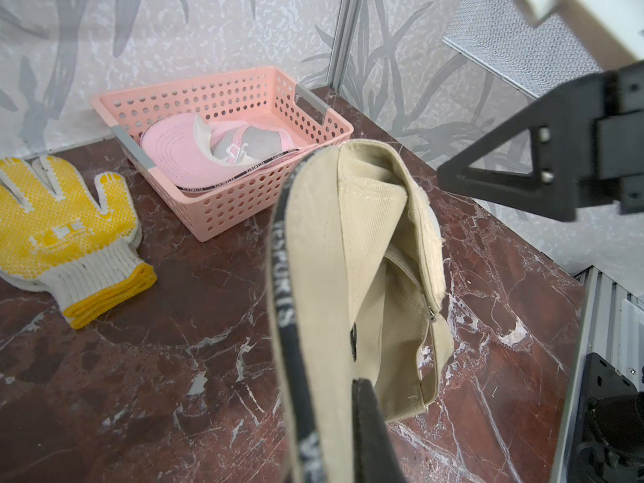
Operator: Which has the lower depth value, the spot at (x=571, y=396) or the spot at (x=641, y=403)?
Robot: The spot at (x=641, y=403).
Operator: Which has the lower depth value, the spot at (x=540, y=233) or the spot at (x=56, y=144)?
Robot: The spot at (x=56, y=144).
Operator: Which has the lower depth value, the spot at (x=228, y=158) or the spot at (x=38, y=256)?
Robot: The spot at (x=38, y=256).
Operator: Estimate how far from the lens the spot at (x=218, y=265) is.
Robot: 35.8 centimeters.
